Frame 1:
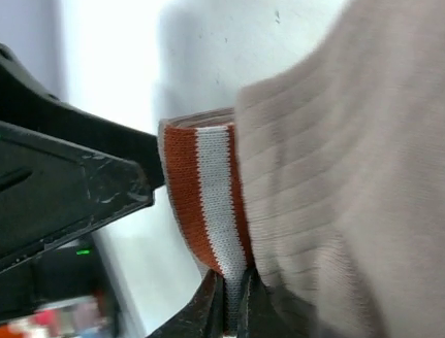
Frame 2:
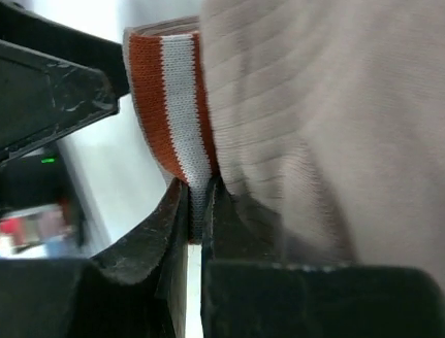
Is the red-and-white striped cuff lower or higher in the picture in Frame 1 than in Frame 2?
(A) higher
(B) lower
(B)
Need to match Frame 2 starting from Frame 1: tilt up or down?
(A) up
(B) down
(B)
